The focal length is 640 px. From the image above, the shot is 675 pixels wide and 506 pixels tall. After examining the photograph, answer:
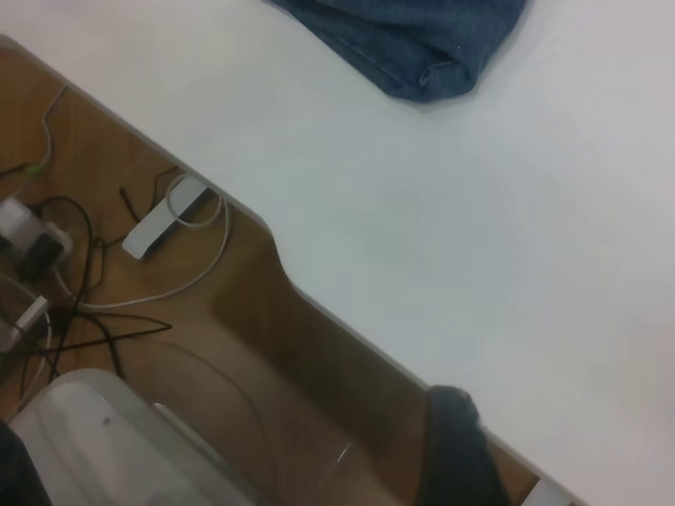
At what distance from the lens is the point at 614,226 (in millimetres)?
426

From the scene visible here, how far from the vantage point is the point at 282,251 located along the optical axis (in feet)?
1.48

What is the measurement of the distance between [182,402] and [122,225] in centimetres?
50.1

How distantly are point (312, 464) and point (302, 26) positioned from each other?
3.240 feet

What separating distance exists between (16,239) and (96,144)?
33.9cm

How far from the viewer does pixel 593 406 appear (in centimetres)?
38.4

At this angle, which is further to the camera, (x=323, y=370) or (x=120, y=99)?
(x=323, y=370)

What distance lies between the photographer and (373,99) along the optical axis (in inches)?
19.51

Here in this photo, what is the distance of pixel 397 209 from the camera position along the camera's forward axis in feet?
1.49

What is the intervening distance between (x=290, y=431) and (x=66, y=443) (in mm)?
677

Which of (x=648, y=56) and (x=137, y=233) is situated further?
(x=137, y=233)

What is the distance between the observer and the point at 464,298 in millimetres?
421

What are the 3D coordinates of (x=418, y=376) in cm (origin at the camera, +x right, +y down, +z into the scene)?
(5.4, 7.4, 40.5)

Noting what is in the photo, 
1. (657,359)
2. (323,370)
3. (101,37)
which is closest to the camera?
(657,359)

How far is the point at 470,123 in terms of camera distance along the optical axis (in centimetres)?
47.6

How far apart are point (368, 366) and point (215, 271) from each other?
43.5 cm

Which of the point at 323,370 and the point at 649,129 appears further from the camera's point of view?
the point at 323,370

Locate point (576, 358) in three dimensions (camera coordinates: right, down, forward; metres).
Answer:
(0.149, 0.061, 0.396)

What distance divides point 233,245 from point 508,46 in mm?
1117

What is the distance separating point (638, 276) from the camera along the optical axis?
16.10 inches

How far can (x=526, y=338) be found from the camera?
15.94 inches

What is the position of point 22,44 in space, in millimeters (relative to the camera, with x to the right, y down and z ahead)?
(-273, -190, 572)

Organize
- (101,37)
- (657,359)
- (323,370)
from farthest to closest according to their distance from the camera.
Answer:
(323,370)
(101,37)
(657,359)
